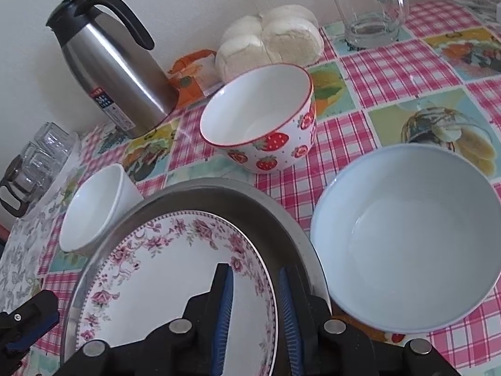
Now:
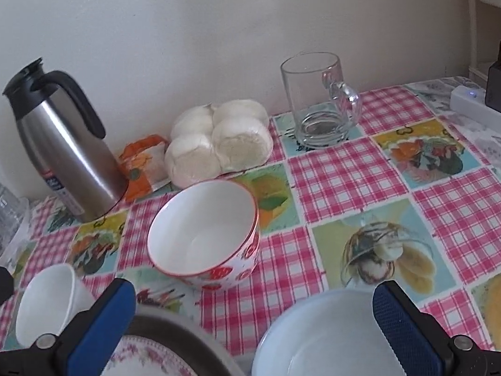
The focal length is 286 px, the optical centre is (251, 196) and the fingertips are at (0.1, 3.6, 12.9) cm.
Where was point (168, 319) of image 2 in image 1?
[219, 186]
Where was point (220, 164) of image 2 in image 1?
[272, 62]
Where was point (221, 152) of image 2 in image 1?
[272, 50]
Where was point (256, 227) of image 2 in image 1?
[312, 99]
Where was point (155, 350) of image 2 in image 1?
[204, 221]
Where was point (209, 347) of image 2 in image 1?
[262, 206]
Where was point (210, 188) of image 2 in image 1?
[264, 71]
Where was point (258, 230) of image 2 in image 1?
[313, 102]
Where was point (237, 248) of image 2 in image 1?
[294, 113]
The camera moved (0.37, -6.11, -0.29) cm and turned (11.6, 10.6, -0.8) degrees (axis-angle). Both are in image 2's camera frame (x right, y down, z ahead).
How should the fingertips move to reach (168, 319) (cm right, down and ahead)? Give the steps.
Same point in image 1: (219, 186)
Lens distortion: too large to triangulate
Depth ≈ 19.8 cm
Right of the camera ≈ -6.4 cm
Down from the camera ≈ 9.4 cm
Offset = (right, down, depth) - fingertips = (-6.4, 9.4, 19.8) - (0.1, 3.6, 12.9) = (-6.5, 5.8, 6.9) cm
Between the fingers? no
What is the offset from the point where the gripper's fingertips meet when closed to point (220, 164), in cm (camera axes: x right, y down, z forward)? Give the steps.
Same point in image 1: (272, 62)
Lens distortion: too large to triangulate
Depth ≈ 38.1 cm
Right of the camera ≈ -4.2 cm
Down from the camera ≈ -4.4 cm
Offset = (right, down, depth) - fingertips = (-4.2, -4.4, 38.1) - (0.1, 3.6, 12.9) = (-4.3, -8.0, 25.2) cm
Between the fingers? no
